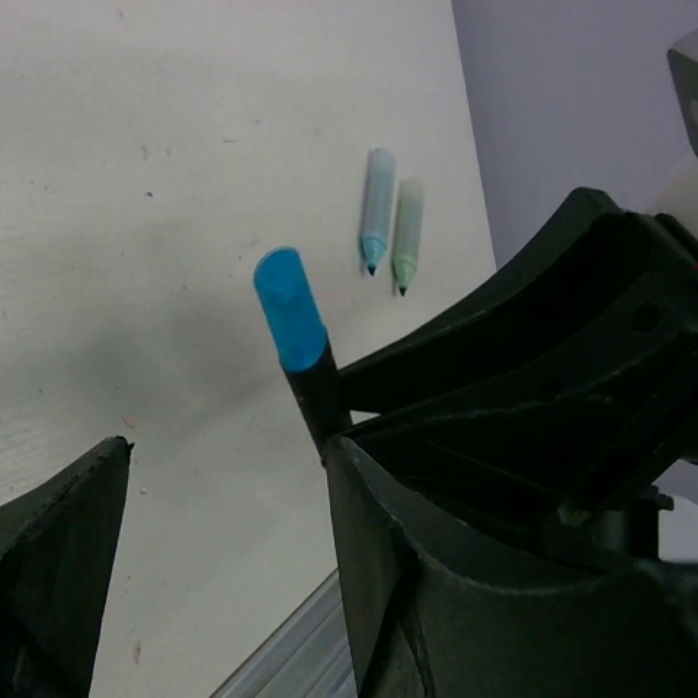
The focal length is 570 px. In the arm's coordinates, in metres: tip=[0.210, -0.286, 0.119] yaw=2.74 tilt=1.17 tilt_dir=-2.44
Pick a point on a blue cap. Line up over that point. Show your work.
Blue cap: pixel (290, 309)
Where the gripper would land: (36, 439)
Offset right in the picture ≈ 0.023 m
Offset up in the picture ≈ 0.040 m
Picture right, in the arm's axes = (cos(yaw), sin(yaw)) = (cos(2.74), sin(2.74)) = (-0.920, 0.391)
Picture up, in the arm's axes = (-sin(yaw), cos(yaw)) = (-0.391, -0.920)
Move = offset right * picture right + offset up * picture up = 0.023 * (-0.920, 0.391) + 0.040 * (-0.391, -0.920) = (-0.037, -0.028) m
Goal = tip + move = (0.210, -0.286) + (-0.037, -0.028) = (0.173, -0.314) m
Distance to move = sqrt((-0.037)^2 + (-0.028)^2) = 0.046 m
Lined up before moving (within 0.02 m)? 0.046 >= 0.02, so no
